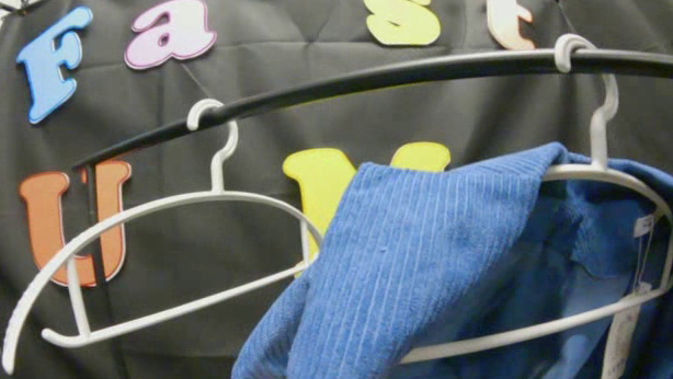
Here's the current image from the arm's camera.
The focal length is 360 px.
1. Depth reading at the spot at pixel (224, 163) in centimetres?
About 62.8 centimeters.
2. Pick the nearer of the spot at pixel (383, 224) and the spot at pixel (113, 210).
It's the spot at pixel (383, 224).
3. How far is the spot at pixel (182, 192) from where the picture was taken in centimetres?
I'd say 61.7 centimeters.
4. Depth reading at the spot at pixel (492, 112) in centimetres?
Close to 74.6 centimeters.
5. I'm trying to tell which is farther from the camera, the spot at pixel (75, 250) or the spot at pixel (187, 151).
My answer is the spot at pixel (187, 151).
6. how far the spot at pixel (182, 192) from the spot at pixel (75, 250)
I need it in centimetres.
Close to 48.8 centimeters.
